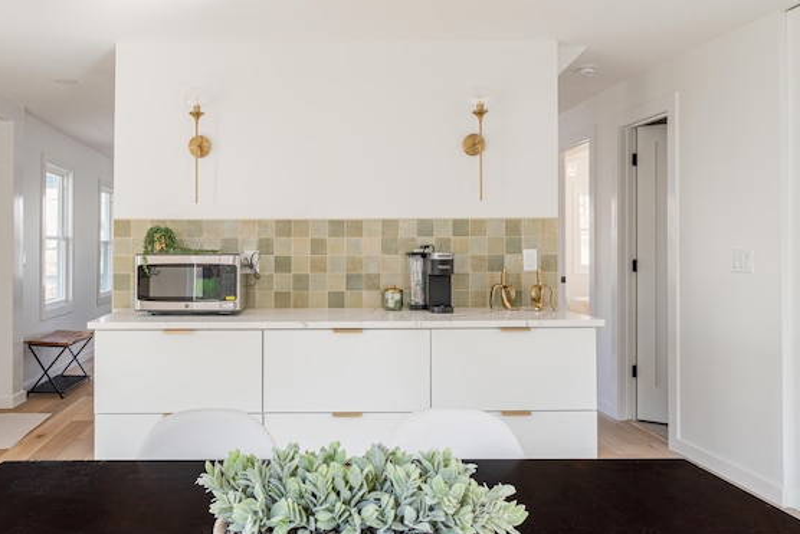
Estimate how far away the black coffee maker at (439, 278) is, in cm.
314.1
